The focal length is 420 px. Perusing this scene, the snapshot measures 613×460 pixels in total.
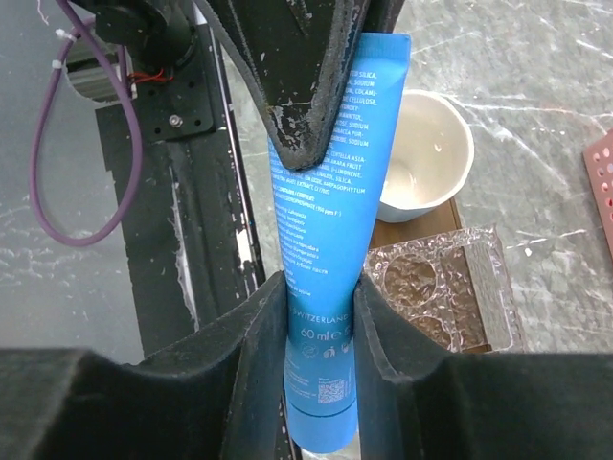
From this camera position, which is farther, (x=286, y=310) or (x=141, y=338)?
(x=141, y=338)

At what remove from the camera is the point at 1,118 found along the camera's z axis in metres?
0.44

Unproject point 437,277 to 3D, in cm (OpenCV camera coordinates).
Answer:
(9.3, 3.4, 29.0)

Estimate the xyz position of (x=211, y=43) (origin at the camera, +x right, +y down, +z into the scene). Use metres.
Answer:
(-0.097, -0.191, 0.432)

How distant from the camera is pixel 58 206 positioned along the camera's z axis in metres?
0.42

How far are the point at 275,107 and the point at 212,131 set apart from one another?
327 mm

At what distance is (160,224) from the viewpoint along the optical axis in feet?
1.35

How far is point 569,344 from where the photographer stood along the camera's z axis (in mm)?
379

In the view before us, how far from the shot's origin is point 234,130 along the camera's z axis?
42.3 centimetres

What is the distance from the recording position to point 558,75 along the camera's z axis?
40.9cm

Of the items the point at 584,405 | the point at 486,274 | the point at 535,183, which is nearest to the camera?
the point at 584,405

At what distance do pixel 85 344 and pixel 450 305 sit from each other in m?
0.34

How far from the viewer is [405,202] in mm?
378

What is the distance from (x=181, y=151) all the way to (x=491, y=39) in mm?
339

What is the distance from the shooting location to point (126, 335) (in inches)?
15.90

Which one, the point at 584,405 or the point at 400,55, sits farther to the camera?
the point at 400,55

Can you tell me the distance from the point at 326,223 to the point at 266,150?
0.31 m

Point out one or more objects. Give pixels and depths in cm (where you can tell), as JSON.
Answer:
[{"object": "toothpaste", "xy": [329, 192], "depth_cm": 11.6}, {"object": "tray", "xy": [397, 233]}]
